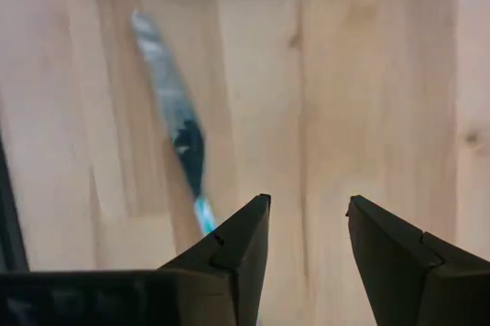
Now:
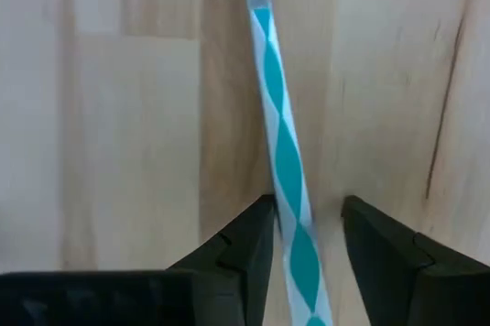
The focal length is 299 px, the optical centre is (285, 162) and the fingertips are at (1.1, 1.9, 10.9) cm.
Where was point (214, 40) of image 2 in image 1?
[178, 212]
